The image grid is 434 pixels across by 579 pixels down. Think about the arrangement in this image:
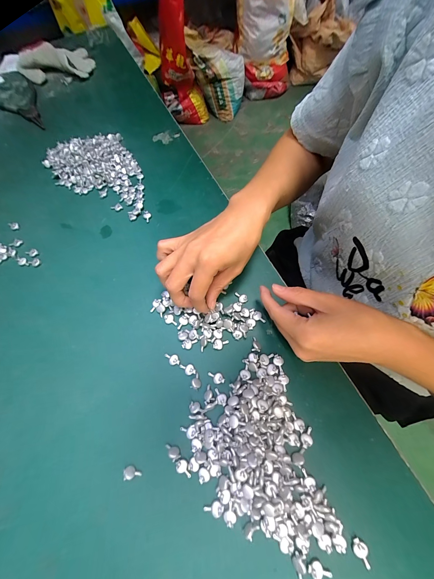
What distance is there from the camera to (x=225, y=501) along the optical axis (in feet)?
0.680

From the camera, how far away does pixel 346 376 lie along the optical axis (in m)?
0.250

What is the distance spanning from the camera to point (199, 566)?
0.633ft

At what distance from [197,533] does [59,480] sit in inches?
5.27

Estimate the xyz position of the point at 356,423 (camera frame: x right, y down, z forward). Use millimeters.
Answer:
(134, 129, 230)

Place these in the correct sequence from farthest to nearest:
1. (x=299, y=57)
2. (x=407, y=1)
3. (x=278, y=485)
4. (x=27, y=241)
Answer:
(x=299, y=57)
(x=27, y=241)
(x=278, y=485)
(x=407, y=1)

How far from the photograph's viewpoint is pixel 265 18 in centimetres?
134.0

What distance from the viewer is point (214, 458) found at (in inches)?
8.63

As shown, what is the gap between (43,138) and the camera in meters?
0.438

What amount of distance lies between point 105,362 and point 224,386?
0.134 metres

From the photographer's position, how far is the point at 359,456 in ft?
0.718

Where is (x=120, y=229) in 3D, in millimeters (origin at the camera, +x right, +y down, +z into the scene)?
(-137, -86, 340)

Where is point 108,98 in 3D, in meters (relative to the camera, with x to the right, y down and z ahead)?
(-0.222, -0.390, 0.487)

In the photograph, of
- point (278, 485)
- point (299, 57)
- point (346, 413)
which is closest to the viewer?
point (278, 485)

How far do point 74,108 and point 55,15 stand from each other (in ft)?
4.838

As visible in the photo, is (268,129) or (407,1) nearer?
(407,1)

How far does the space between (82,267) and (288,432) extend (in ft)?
1.030

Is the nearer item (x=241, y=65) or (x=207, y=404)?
(x=207, y=404)

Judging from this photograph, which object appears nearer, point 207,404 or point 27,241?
point 207,404

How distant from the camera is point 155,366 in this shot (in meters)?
0.259

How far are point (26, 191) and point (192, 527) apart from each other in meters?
0.497

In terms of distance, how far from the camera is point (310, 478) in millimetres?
211

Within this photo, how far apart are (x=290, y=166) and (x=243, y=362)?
0.246 metres
